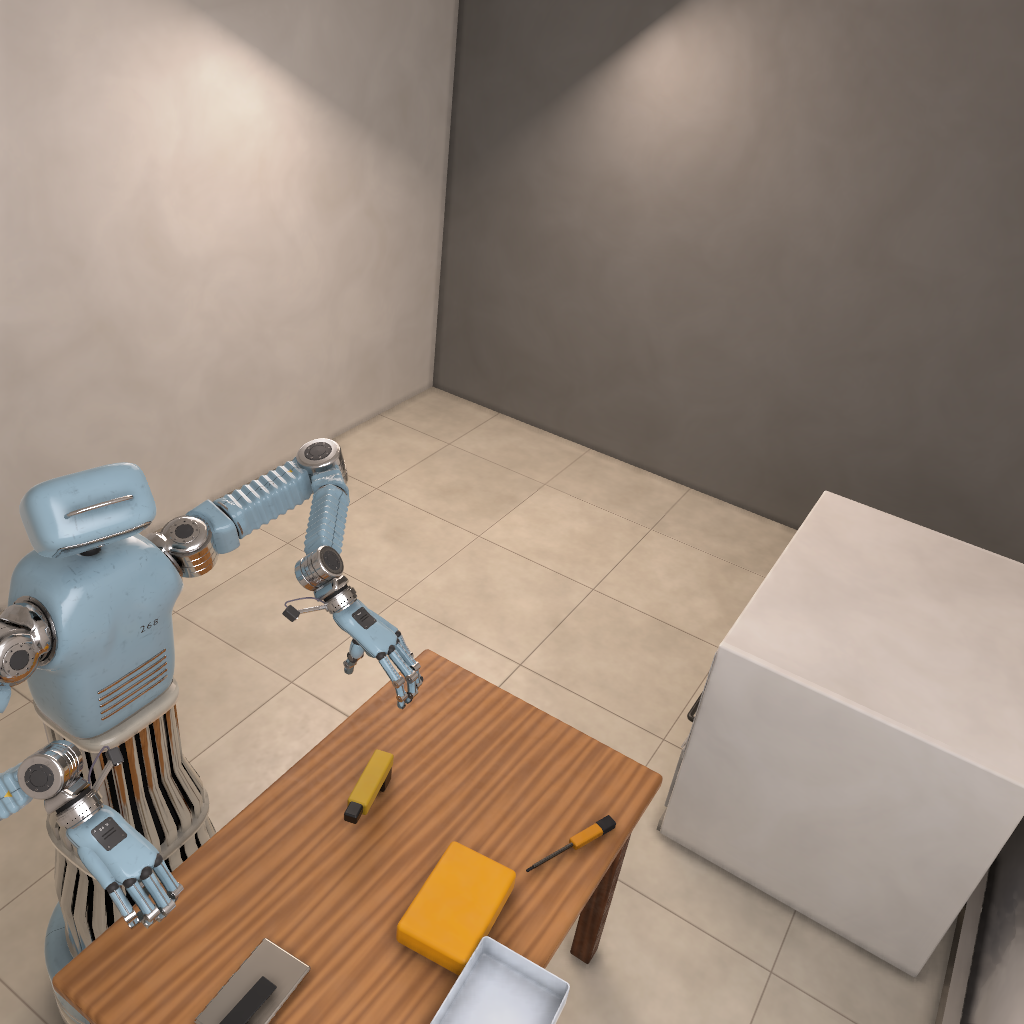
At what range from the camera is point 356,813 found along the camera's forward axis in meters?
1.817

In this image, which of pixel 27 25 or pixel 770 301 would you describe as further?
pixel 770 301

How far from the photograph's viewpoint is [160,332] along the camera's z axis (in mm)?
3453

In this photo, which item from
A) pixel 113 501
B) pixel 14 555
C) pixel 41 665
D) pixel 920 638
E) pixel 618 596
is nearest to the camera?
pixel 113 501

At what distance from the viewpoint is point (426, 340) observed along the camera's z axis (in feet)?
16.611

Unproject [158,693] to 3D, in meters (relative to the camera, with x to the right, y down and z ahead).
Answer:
(-0.702, 0.360, 1.762)

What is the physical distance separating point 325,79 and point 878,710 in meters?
3.198

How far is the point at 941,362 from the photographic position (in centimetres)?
373.3

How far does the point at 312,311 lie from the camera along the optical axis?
4.152m

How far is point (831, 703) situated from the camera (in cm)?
226.4

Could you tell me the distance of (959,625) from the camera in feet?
8.432

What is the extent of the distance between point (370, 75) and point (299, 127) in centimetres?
47.7

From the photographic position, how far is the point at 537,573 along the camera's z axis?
3881 mm

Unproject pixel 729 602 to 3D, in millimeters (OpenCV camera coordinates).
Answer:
(946, 394, 3862)

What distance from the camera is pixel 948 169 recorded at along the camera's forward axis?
134.99 inches

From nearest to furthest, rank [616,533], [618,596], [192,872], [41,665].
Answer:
[41,665]
[192,872]
[618,596]
[616,533]

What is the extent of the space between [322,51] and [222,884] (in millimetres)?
3214

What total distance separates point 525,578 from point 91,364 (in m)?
1.893

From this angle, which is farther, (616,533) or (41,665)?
(616,533)

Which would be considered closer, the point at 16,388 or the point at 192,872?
the point at 192,872

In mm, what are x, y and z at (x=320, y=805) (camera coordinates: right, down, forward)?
(-412, 631, 1910)

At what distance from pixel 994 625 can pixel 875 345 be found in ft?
5.409

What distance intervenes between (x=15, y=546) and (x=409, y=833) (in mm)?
2192
